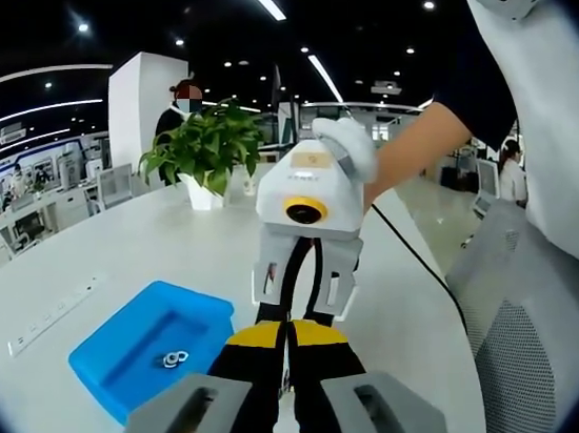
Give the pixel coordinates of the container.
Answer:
[112, 362]

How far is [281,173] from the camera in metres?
0.13

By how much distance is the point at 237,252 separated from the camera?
416mm

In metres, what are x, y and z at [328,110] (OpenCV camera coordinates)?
(1.030, -2.743, 5.249)

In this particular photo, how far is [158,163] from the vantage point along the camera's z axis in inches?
20.68

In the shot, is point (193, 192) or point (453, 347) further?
point (193, 192)

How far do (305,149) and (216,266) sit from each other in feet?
0.98

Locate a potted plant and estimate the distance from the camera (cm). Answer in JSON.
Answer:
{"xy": [201, 152], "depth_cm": 54.9}

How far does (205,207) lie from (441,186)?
522.3cm

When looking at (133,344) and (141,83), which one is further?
(141,83)

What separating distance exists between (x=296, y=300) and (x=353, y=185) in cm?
20.2

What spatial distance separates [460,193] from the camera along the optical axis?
376.3cm

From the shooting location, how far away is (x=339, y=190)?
0.13m

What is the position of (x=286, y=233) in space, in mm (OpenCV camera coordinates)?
(-2, 14, 176)

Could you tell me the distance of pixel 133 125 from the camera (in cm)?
232.4

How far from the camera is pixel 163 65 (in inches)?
94.07

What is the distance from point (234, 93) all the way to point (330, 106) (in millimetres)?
2432

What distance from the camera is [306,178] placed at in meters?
0.12

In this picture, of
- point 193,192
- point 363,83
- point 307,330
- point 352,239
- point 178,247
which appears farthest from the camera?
point 363,83
